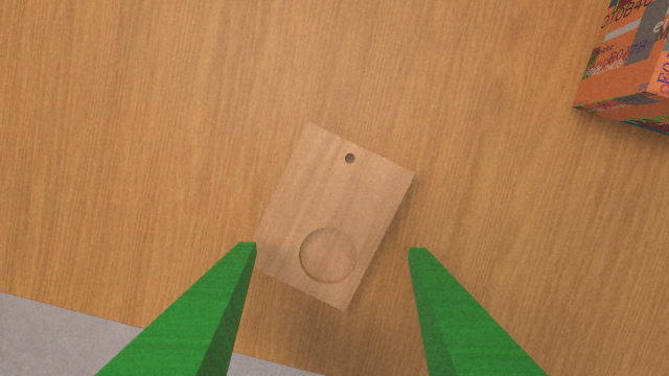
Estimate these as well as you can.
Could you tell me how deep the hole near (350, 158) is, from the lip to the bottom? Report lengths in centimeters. 0.7
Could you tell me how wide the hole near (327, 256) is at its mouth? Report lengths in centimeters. 2.9
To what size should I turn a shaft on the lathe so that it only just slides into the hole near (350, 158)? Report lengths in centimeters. 0.5
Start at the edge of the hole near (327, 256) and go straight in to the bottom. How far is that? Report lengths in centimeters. 0.5
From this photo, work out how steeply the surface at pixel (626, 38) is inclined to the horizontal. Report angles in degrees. 90
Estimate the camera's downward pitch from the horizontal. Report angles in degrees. 84
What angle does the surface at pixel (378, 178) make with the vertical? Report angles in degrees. 90
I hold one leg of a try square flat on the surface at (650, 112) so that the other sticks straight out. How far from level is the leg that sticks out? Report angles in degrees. 0
